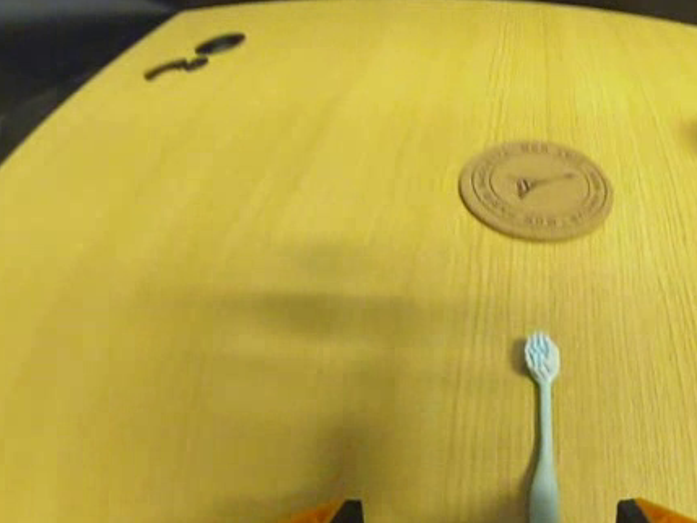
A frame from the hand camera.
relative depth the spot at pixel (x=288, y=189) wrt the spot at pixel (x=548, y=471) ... 13.2 centimeters
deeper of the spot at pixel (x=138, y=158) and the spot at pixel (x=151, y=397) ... the spot at pixel (x=138, y=158)
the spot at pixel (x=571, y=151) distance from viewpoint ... 28.1 centimeters
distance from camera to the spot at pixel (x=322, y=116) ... 34.4 centimeters
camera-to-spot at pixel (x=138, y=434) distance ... 20.2 centimeters
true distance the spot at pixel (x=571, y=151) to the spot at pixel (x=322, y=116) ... 16.6 centimeters
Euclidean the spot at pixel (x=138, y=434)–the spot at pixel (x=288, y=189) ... 16.7 centimeters
